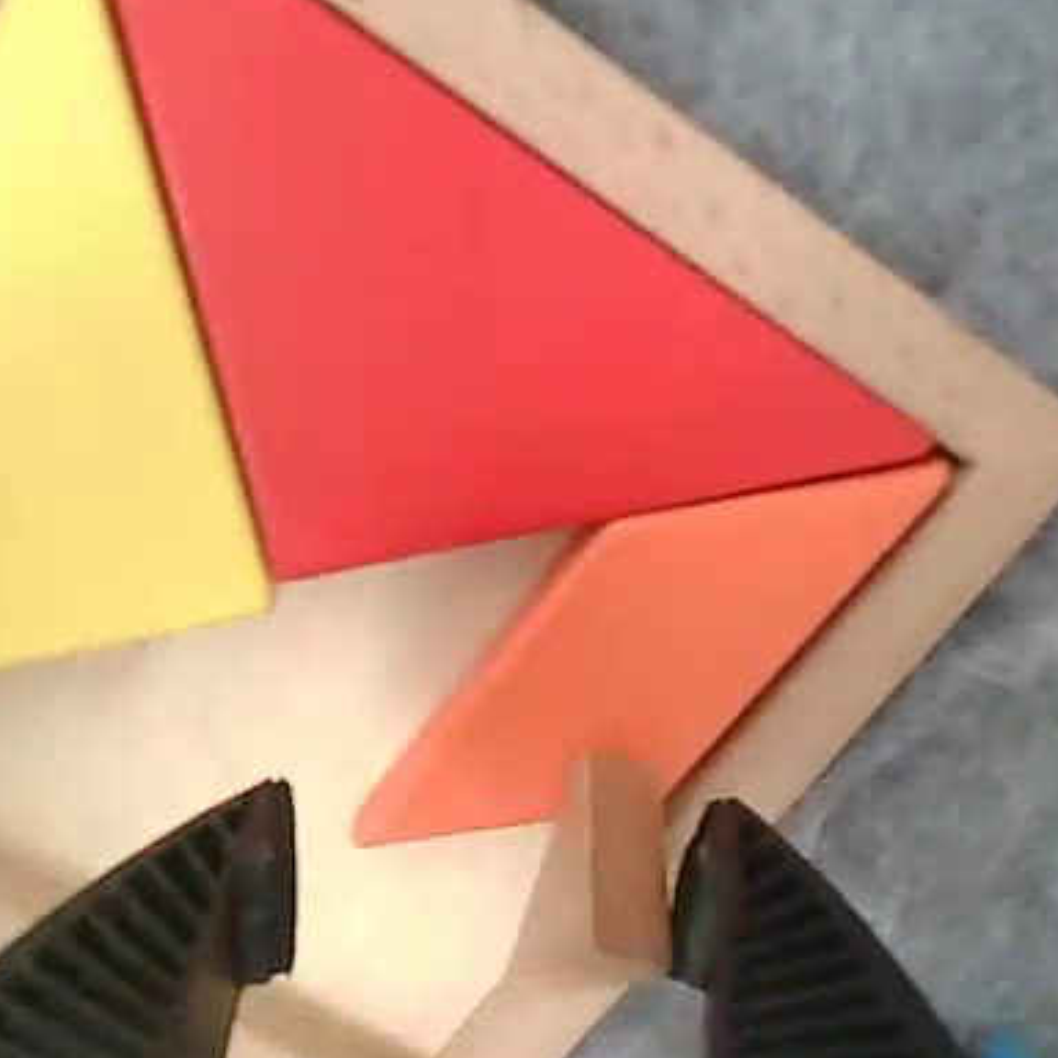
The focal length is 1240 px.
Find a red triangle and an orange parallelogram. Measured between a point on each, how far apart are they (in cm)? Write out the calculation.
Red triangle: pixel (444, 274), depth: about 11.9 cm
Orange parallelogram: pixel (668, 643), depth: about 13.3 cm
Offset in the image plane: about 4.3 cm
Depth offset = 13.3 - 11.9 = 1.4 cm
Straight-line distance = sqrt(offset in the image plane^2 + depth offset^2) = sqrt(4.3^2 + 1.4^2) = 4.5 cm
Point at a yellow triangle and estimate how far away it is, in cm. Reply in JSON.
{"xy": [6, 409], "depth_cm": 12.5}
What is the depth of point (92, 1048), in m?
0.090
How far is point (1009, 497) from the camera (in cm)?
12.7
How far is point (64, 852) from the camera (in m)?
0.151
